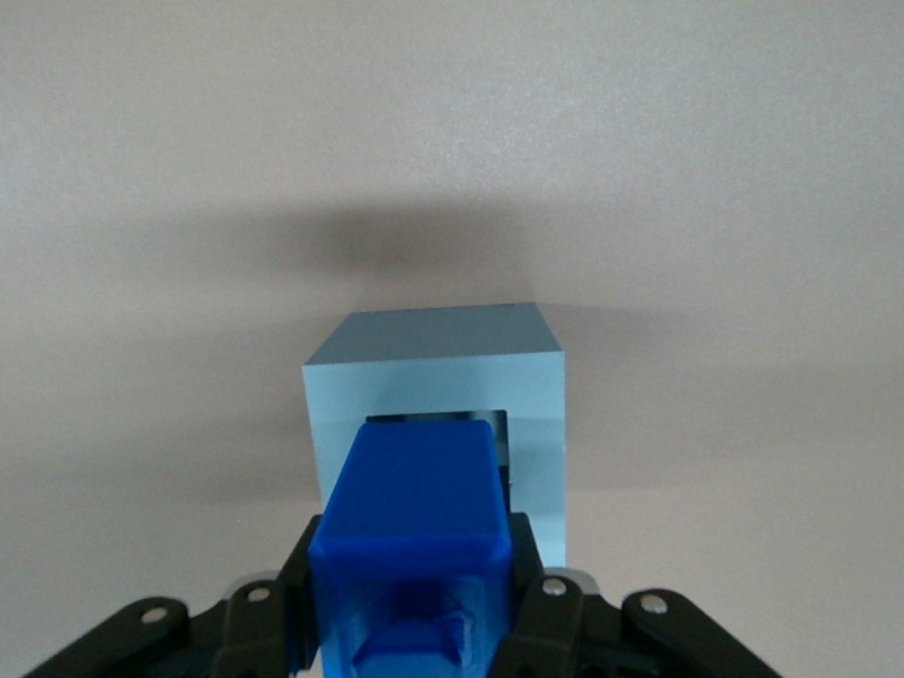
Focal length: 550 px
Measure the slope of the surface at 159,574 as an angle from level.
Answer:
0°
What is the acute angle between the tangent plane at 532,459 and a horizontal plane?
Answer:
4°
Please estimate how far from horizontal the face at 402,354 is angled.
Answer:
87°
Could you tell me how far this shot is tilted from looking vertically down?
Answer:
15°
